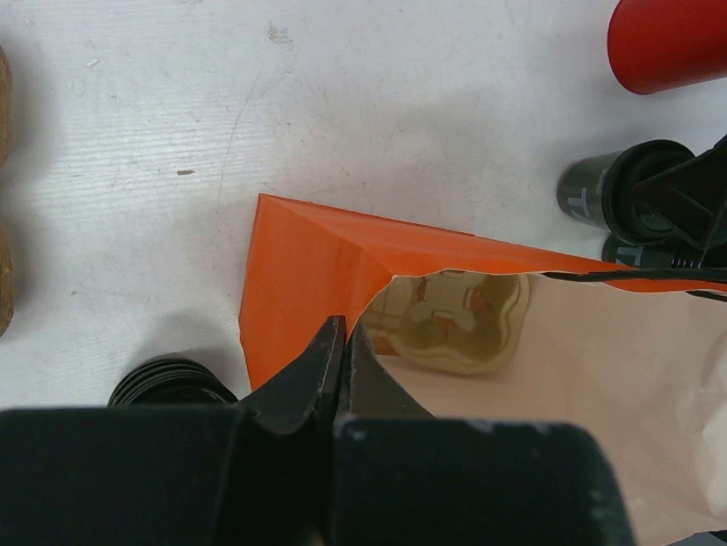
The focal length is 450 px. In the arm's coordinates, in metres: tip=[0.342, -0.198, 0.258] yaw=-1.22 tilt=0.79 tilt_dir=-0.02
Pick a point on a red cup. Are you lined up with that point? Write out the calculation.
Red cup: pixel (667, 44)
Going straight down, the gripper lands at: (260, 255)
Offset right in the image ≈ 0.353 m
Offset up in the image ≈ 0.185 m
Image right, in the arm's axes = (cos(yaw), sin(yaw)) = (cos(-1.22), sin(-1.22)) = (0.344, -0.939)
Image up, in the arm's axes = (-sin(yaw), cos(yaw)) = (0.939, 0.344)
Move = offset right · image right + offset up · image up = 0.353 · (0.344, -0.939) + 0.185 · (0.939, 0.344) = (0.295, -0.268) m
New position = tip + move = (0.342, -0.198) + (0.295, -0.268) = (0.637, -0.466) m
Distance to move = √(0.295² + (-0.268)²) = 0.399 m
Lined up (within 0.02 m)? 0.399 ≥ 0.02, so no
